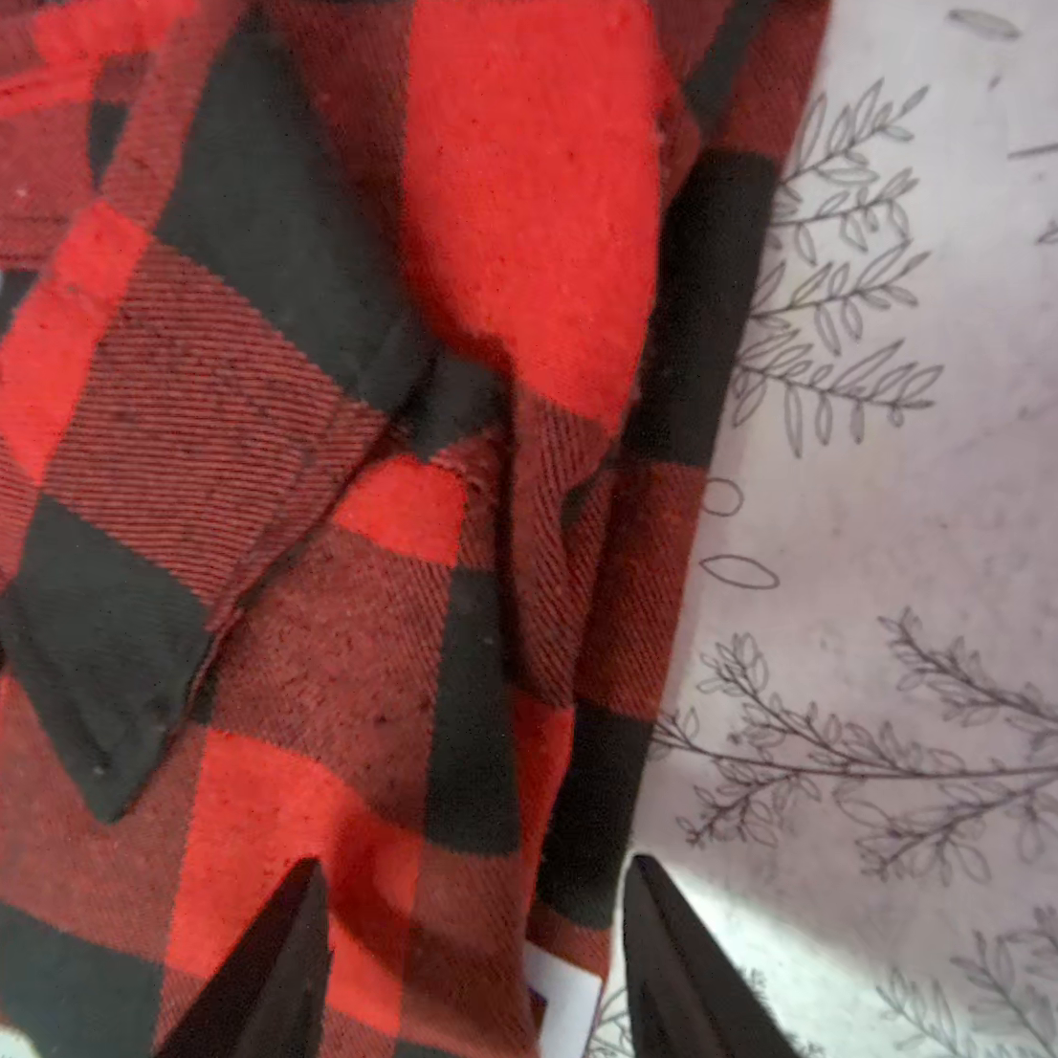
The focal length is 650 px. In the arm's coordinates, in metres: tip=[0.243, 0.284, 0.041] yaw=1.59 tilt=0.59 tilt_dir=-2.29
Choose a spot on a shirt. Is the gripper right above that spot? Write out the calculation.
Shirt: pixel (266, 606)
Going straight down, the gripper lands at: (470, 896)
Gap right in the image: about -0.028 m
Gap up in the image: about 0.040 m
Image right, in the arm's axes = (cos(yaw), sin(yaw)) = (cos(1.59), sin(1.59)) = (-0.019, 1.000)
Image up, in the arm's axes = (-sin(yaw), cos(yaw)) = (-1.000, -0.019)
Move = gap right * image right + gap up * image up = -0.028 * (-0.019, 1.000) + 0.040 * (-1.000, -0.019) = (-0.039, -0.029) m
New position = tip + move = (0.243, 0.284) + (-0.039, -0.029) = (0.204, 0.255) m
Distance to move = sqrt((-0.039)^2 + (-0.029)^2) = 0.049 m
Lined up (within 0.02 m)? 0.049 >= 0.02, so no
